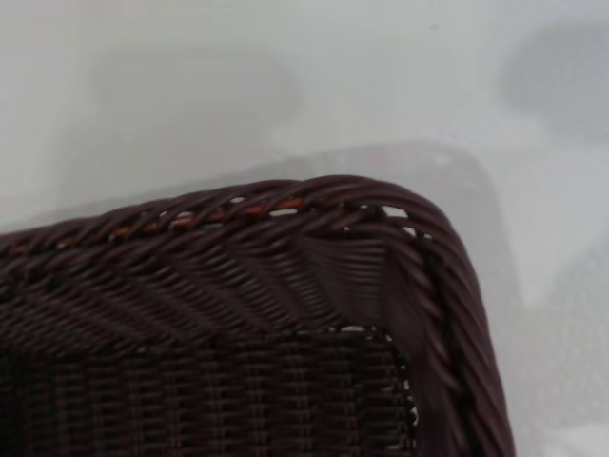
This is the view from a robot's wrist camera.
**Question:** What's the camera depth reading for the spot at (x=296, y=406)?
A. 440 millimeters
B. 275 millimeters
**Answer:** B

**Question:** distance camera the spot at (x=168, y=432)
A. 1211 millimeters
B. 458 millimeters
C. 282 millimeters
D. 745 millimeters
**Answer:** C

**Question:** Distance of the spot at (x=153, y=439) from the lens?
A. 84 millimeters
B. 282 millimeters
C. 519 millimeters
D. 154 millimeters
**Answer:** B

